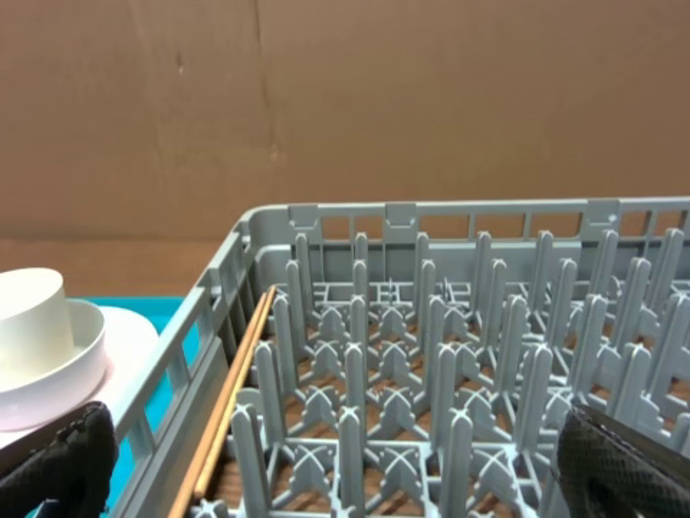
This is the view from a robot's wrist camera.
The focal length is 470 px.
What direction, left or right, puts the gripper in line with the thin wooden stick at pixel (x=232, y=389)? Left
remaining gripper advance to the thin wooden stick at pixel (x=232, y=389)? 0.191 metres
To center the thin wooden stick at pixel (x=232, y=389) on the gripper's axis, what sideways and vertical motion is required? Left by 0.075 metres / down by 0.153 metres
